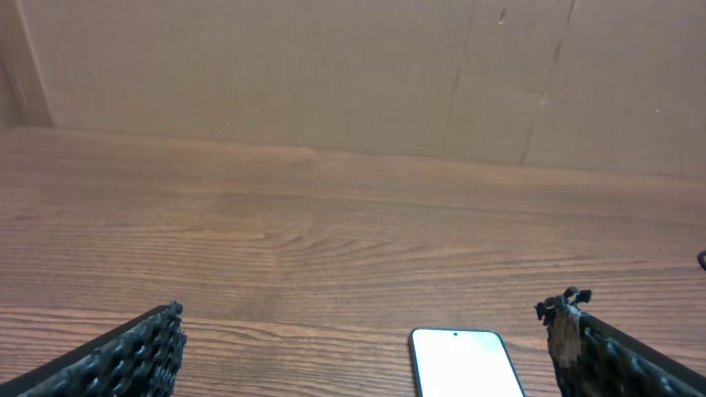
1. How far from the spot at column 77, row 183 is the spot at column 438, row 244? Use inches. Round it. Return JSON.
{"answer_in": 18}
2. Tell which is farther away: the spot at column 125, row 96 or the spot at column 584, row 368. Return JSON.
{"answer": "spot at column 125, row 96"}
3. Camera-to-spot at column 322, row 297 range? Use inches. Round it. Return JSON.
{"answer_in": 13}
